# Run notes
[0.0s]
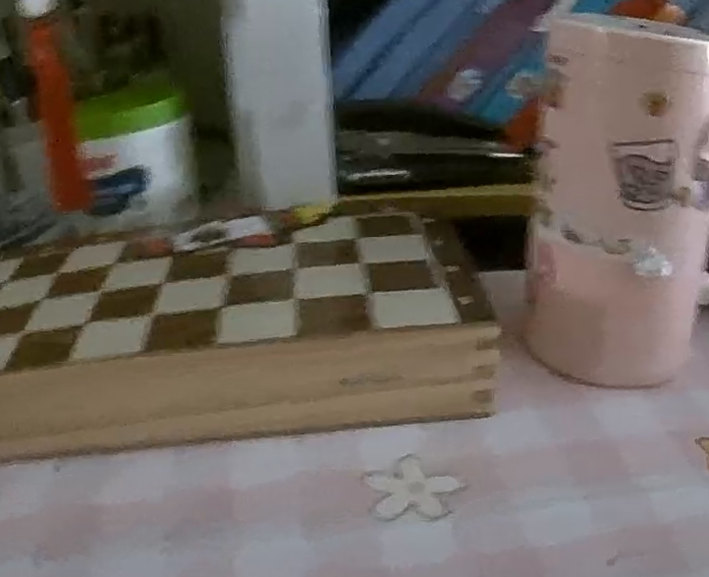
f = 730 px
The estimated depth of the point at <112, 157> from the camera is 0.45 m.
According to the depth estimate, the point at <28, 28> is 0.37 m from the camera.
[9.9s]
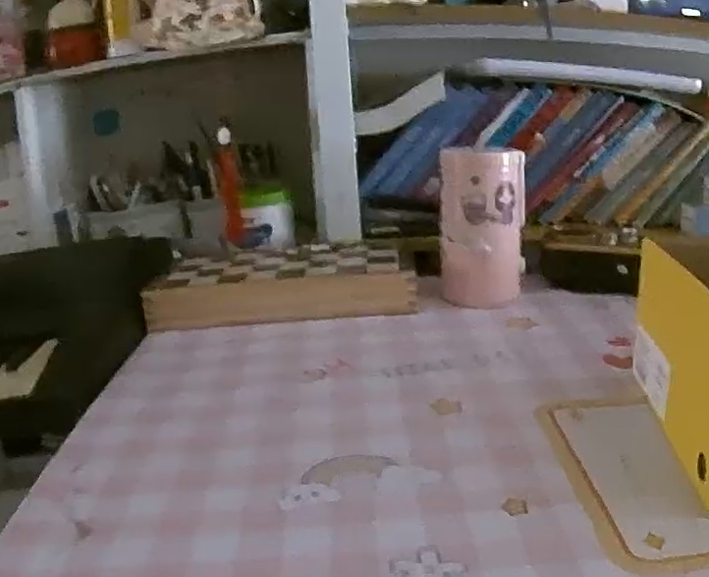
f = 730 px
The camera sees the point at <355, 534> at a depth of 0.39 m.
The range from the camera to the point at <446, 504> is 0.41 m.
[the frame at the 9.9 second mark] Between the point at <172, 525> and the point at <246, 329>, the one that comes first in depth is the point at <172, 525>.
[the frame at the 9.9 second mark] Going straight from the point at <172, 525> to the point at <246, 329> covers 0.34 m.
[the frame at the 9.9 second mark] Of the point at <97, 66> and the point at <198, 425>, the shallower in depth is the point at <198, 425>.
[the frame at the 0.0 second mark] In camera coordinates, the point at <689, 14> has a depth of 0.46 m.
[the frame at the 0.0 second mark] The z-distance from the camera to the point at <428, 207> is 0.43 m.
